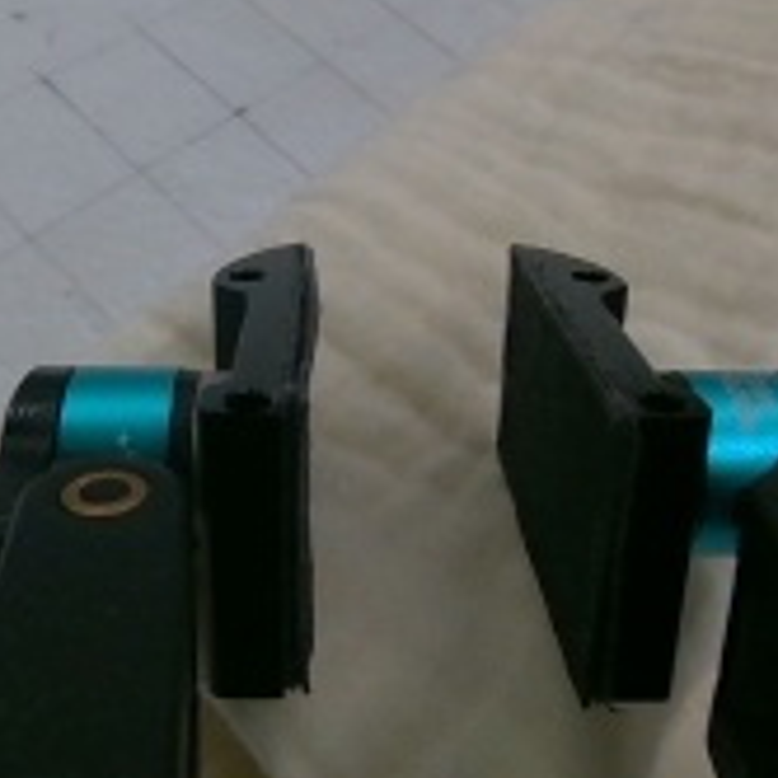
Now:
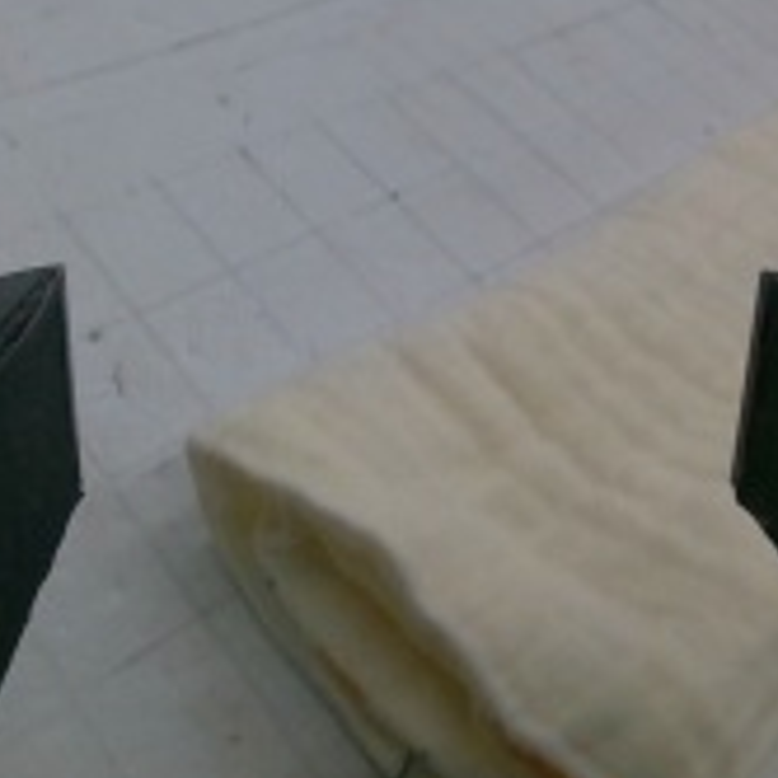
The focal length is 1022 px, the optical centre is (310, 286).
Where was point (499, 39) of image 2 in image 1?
out of view
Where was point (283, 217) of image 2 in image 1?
[98, 158]
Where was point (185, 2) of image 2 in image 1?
out of view
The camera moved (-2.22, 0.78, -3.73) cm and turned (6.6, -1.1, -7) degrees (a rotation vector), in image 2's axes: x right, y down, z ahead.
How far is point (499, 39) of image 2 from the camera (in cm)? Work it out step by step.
Same point in image 1: out of view, so can't triangulate
Depth ≈ 24.7 cm
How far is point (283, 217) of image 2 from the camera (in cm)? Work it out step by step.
Same point in image 1: (98, 158)
Lens distortion: small
With the camera's turn undone = (98, 158) rotated by (-6.6, 1.1, 7) degrees = (130, 253)
Shift in x = 130 - 283 = -153 px
Pixels from centre = 130 - 310 = -180 px
Depth = (focal length · move right - pixels from centre · move ahead) / shift = (1022 · (-2.22) - (-180) · (-3.73)) / (-153) = (-2268.84 - 671.4) / (-153) = -2940.24 / (-153) = 19.2 cm
